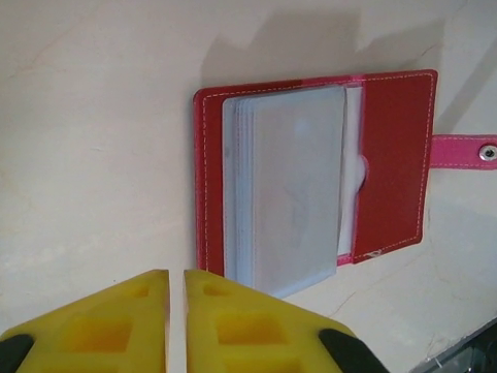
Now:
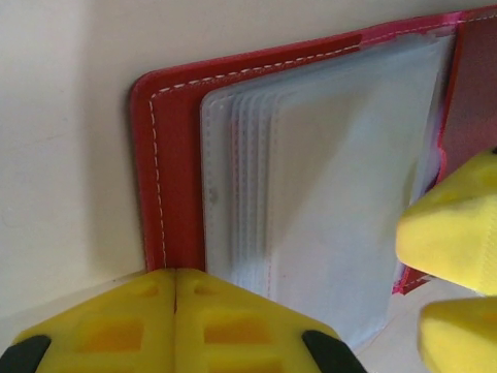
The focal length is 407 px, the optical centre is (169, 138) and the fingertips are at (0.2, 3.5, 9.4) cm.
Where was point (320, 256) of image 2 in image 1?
[289, 204]
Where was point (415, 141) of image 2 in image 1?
[336, 141]
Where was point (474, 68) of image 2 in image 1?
[375, 108]
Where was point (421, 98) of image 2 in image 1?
[338, 116]
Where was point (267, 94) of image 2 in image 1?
[251, 101]
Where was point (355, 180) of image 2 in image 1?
[305, 159]
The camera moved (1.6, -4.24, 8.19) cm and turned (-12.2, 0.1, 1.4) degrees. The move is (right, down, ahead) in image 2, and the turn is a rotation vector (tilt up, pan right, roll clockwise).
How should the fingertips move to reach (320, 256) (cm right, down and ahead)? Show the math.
Same point in image 1: (289, 204)
Lens distortion: small
With the camera's turn undone = (289, 204) rotated by (12.2, -0.1, -1.4) degrees = (287, 114)
Parallax in y = 114 - 256 = -142 px
Pixels from centre = 114 - 138 = -24 px
Depth = (focal length · move down - pixels from centre · move ahead) / parallax = (407 · (-4.24) - (-24) · 8.19) / (-142) = (-1725.68 - (-196.56)) / (-142) = -1529.12 / (-142) = 10.8 cm
Right of the camera = (x - centre x) · depth / focal length = (320 - 169) · 10.8 / 407 = 4.0 cm
Down from the camera = (y - centre y) · depth / focal length = (256 - 138) · 10.8 / 407 = 3.1 cm
From the fingertips = (right, down, depth) - fingertips = (4.0, 3.1, 10.8) - (0.2, 3.5, 9.4) = (3.8, -0.4, 1.4) cm
Would closing now pinch that exact spot? maybe
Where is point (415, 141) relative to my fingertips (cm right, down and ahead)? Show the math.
Same point in image 1: (336, 141)
Lens distortion: small
With the camera's turn undone = (336, 141) rotated by (12.2, -0.1, -1.4) degrees = (338, 49)
Parallax in y = 49 - 141 = -92 px
Pixels from centre = 49 - 138 = -89 px
Depth = (focal length · move down - pixels from centre · move ahead) / parallax = (407 · (-4.24) - (-89) · 8.19) / (-92) = (-1725.68 - (-728.91)) / (-92) = -996.77 / (-92) = 10.8 cm
Right of the camera = (x - centre x) · depth / focal length = (415 - 169) · 10.8 / 407 = 6.5 cm
Down from the camera = (y - centre y) · depth / focal length = (141 - 138) · 10.8 / 407 = 0.1 cm
From the fingertips = (right, down, depth) - fingertips = (6.5, 0.1, 10.8) - (0.2, 3.5, 9.4) = (6.3, -3.4, 1.4) cm
Would closing now pinch that exact spot? no
